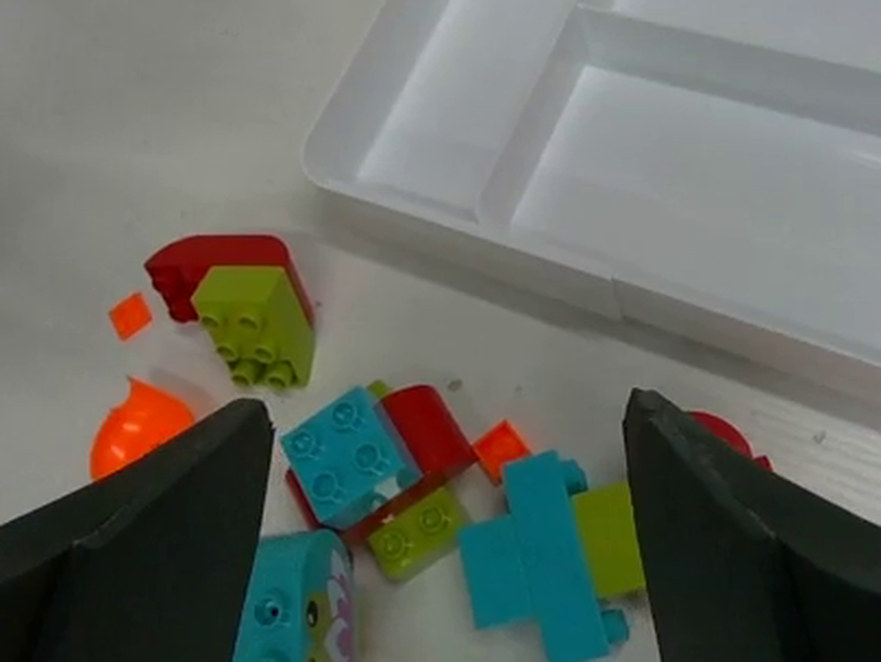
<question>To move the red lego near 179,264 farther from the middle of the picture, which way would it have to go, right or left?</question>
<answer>Left.</answer>
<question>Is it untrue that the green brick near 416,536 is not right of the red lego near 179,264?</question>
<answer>Yes.</answer>
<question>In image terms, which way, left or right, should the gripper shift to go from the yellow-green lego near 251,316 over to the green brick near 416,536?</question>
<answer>Right.</answer>
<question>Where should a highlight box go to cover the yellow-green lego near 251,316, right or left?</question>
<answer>Left.</answer>
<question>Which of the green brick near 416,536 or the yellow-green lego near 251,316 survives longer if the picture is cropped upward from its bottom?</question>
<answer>The yellow-green lego.</answer>
